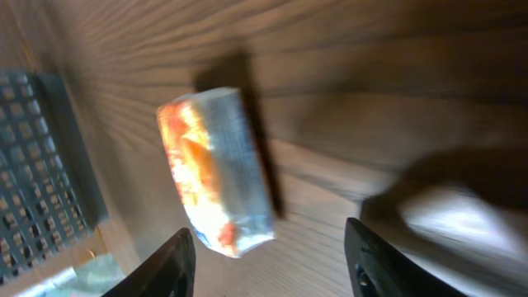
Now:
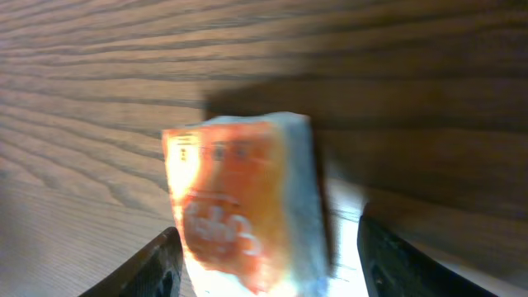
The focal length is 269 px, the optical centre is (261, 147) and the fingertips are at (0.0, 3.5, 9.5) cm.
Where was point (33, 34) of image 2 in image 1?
[108, 41]
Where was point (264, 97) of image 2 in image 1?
[222, 75]
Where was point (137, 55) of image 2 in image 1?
[155, 50]
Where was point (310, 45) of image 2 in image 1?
[239, 29]
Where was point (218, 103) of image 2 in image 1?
[200, 81]
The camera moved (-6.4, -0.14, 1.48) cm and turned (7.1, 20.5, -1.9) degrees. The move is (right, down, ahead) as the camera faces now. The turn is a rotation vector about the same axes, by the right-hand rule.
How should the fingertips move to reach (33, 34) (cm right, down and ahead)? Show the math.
Match in image 1: (108, 41)
Lens distortion: small
With the camera's turn undone = (108, 41) rotated by (-7.1, -20.5, 1.9) degrees = (-42, 41)
Disparity in x = -42 - 33 = -75 px
Pixels from centre = -42 - 261 = -303 px
Depth = (focal length * move right - pixels from centre * move ahead) / disparity = (269 * (-6.4) - (-303) * 1.48) / (-75) = (-1721.6 - (-448.44)) / (-75) = -1273.16 / (-75) = 17.0 cm
Right of the camera: about -14.6 cm
Down from the camera: about -7.2 cm
From the fingertips = (right, down, depth) - fingertips = (-14.6, -7.2, 17.0) - (0.0, 3.5, 9.5) = (-14.6, -10.7, 7.5) cm
Between the fingers? no
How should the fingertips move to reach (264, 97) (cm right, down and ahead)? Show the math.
Match in image 1: (222, 75)
Lens distortion: small
With the camera's turn undone = (222, 75) rotated by (-7.1, -20.5, 1.9) degrees = (118, 100)
Disparity in x = 118 - 264 = -146 px
Pixels from centre = 118 - 261 = -143 px
Depth = (focal length * move right - pixels from centre * move ahead) / disparity = (269 * (-6.4) - (-143) * 1.48) / (-146) = (-1721.6 - (-211.64)) / (-146) = -1509.96 / (-146) = 10.3 cm
Right of the camera = (x - centre x) * depth / focal length = (264 - 261) * 10.3 / 269 = 0.1 cm
Down from the camera = (y - centre y) * depth / focal length = (97 - 147) * 10.3 / 269 = -1.9 cm
From the fingertips = (right, down, depth) - fingertips = (0.1, -1.9, 10.3) - (0.0, 3.5, 9.5) = (0.1, -5.4, 0.8) cm
Between the fingers? no
